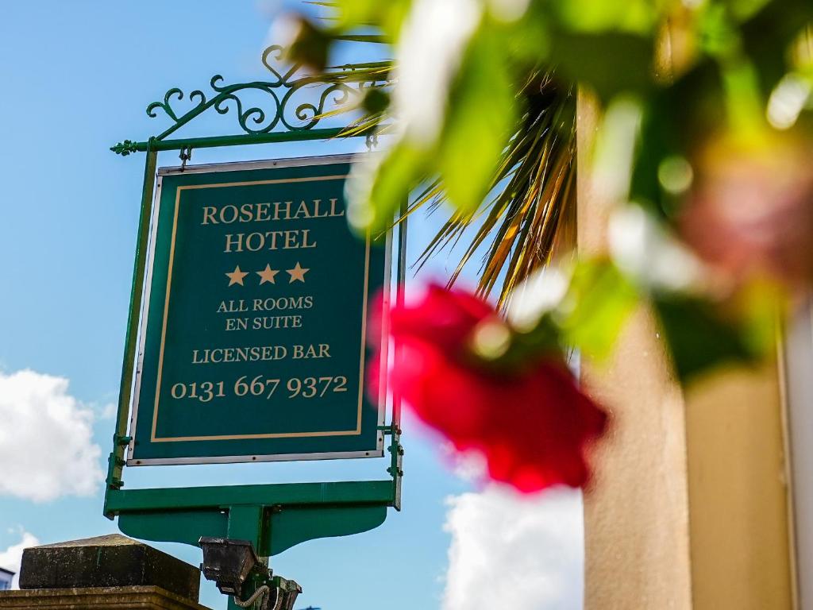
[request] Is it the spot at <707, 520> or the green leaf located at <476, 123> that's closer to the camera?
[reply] the green leaf located at <476, 123>
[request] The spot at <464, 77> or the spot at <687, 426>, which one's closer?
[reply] the spot at <464, 77>
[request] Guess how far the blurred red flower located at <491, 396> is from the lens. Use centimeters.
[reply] 64.2 cm
